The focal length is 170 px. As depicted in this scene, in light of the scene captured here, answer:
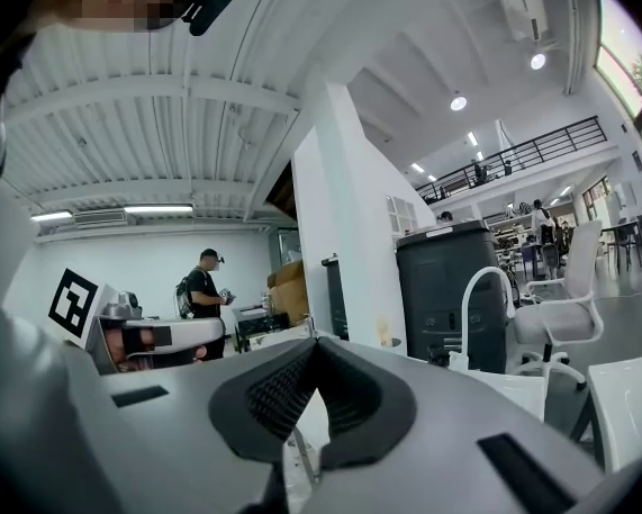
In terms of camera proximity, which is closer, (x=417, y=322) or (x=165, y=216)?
(x=417, y=322)

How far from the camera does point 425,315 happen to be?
0.793 m

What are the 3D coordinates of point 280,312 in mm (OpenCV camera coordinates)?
(-434, 592, 1752)

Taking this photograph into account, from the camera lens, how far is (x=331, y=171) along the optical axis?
90.0cm

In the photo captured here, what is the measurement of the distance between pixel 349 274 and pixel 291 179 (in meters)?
2.131

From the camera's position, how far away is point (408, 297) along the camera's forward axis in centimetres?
86.2

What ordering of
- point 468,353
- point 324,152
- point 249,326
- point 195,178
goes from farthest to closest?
point 195,178
point 249,326
point 324,152
point 468,353

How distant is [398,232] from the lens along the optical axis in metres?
2.187

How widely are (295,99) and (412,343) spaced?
2.172m

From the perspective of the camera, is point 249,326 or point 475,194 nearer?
point 249,326

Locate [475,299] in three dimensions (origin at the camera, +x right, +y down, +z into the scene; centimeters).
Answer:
(73.6, 20.4, 63.8)

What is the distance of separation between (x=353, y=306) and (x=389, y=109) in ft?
19.181

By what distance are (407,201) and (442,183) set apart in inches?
151.84

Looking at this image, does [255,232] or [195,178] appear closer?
[195,178]

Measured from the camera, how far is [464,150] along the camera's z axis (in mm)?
4044

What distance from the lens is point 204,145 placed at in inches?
63.10

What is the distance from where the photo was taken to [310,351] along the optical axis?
0.097 metres

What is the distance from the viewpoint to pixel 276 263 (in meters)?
2.523

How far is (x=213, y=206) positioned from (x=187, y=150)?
1858 mm

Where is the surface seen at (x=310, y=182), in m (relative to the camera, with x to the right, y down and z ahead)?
(-0.110, -0.810, 1.769)

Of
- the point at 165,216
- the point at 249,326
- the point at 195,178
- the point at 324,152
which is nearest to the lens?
the point at 324,152

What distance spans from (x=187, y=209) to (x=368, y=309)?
295.6cm

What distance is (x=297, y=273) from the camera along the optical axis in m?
1.741
